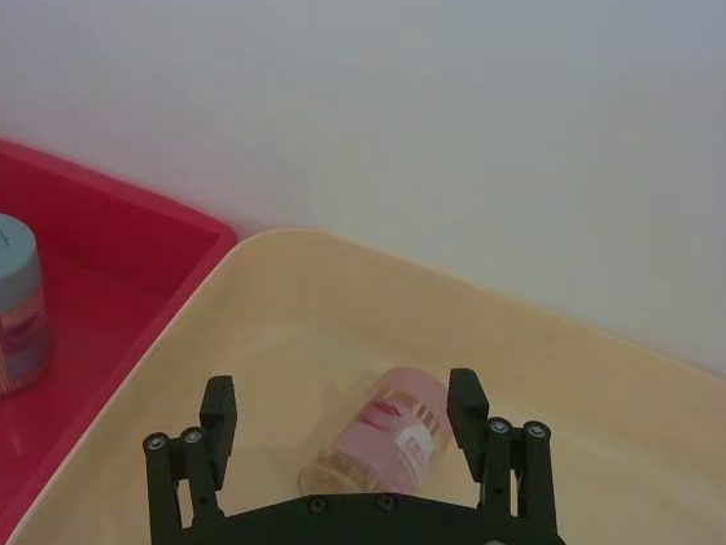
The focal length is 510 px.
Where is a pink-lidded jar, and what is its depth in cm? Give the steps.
Position in the image: (385, 450)
Edge pixels: (352, 421), (422, 479)
Span in the image = √((422 − 352)² + (479 − 421)²) = 91 px
True span ≈ 4.1 cm
Depth = focal length × true span ÷ span in the image = 510 × 4.1 ÷ 91 = 23.0 cm
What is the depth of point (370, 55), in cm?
23.4
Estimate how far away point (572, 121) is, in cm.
22.3
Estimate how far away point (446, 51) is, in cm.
22.3
